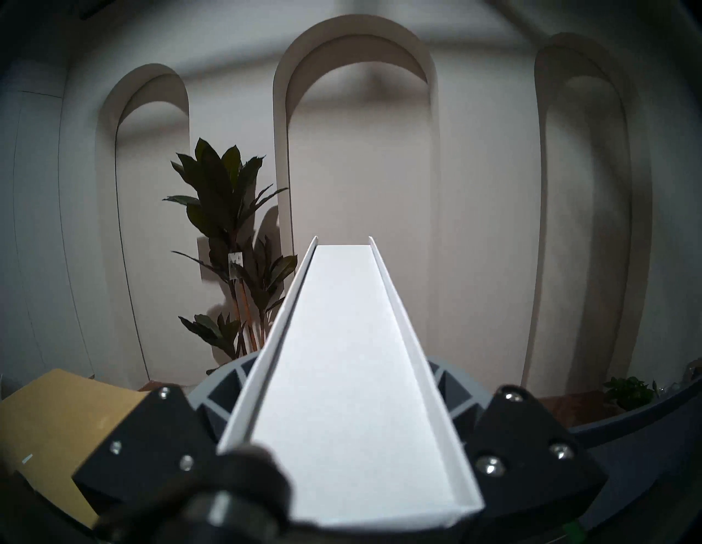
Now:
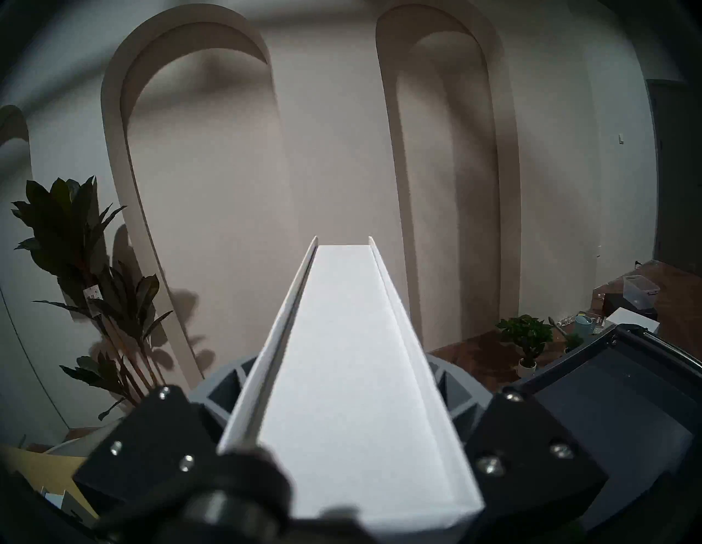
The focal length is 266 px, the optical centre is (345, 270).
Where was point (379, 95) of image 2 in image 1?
[534, 125]
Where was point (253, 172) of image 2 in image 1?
[398, 181]
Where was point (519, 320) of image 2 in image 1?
[627, 380]
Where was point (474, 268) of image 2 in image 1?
[595, 318]
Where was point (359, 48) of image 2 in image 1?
[518, 79]
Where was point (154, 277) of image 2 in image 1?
[294, 257]
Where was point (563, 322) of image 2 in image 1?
[663, 389]
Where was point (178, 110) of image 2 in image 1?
[340, 113]
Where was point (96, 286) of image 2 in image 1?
[240, 253]
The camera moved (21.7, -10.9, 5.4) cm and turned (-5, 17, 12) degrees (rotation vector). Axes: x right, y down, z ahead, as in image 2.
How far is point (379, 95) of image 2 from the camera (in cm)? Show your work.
Same point in image 1: (534, 125)
Lens distortion: too large to triangulate
Depth ≈ 117.8 cm
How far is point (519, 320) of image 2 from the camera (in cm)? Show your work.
Same point in image 1: (627, 380)
Lens distortion: too large to triangulate
Depth ≈ 161.6 cm
